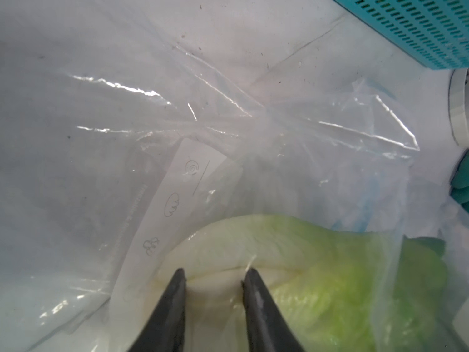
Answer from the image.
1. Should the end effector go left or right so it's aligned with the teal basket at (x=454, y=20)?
Right
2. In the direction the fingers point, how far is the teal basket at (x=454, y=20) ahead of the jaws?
Approx. 188 millimeters
